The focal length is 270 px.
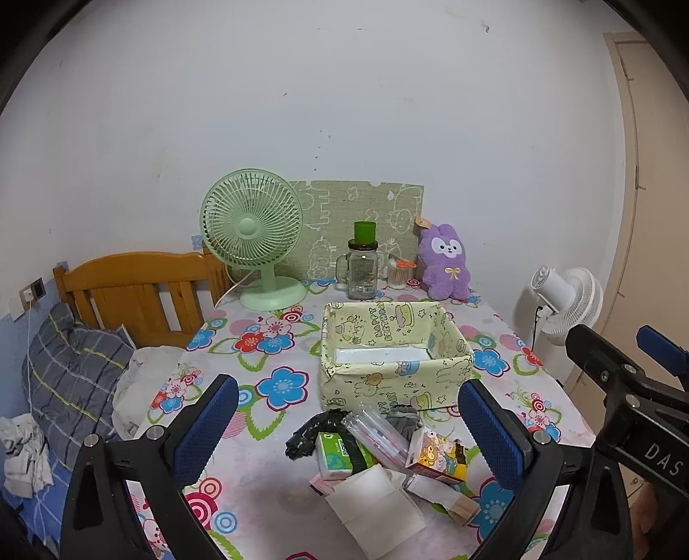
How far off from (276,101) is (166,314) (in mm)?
767

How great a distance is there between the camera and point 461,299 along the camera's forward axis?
2.158ft

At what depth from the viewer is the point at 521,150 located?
61.3 cm

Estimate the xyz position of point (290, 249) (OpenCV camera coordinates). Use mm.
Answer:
(-120, -109, 541)

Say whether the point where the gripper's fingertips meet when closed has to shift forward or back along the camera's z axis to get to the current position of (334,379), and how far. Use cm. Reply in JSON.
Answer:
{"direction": "forward", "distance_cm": 16.4}

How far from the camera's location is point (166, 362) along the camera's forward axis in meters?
0.532

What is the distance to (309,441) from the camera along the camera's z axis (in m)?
0.270

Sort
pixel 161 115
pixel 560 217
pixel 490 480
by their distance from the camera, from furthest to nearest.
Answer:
pixel 560 217, pixel 161 115, pixel 490 480

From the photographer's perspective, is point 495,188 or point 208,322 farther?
point 495,188

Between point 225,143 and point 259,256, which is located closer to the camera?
point 259,256

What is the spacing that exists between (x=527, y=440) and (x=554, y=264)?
107.6cm

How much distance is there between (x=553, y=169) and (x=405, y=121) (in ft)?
1.873

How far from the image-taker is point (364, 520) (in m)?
0.187

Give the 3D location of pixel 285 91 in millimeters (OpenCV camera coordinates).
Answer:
(-163, -553, 523)

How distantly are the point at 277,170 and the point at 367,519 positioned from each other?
0.737 m

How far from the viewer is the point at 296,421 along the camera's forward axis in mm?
329

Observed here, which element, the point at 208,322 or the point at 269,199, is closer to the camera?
the point at 269,199

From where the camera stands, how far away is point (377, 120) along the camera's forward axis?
58.0cm

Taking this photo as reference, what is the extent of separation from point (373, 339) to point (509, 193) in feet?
2.185

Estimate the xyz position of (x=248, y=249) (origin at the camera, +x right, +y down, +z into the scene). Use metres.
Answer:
(-0.197, -0.103, 0.497)

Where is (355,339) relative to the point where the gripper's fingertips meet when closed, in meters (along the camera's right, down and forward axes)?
(0.014, 0.031, 0.316)

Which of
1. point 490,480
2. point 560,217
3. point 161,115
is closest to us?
point 490,480

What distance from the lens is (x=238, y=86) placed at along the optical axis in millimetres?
497

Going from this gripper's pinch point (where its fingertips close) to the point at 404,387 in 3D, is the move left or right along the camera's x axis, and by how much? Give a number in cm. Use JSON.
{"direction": "right", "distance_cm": 7.1}

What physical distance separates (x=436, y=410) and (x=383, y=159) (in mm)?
610

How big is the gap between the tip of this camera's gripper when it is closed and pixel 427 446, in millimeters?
180

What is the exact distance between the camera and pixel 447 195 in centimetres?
68.4
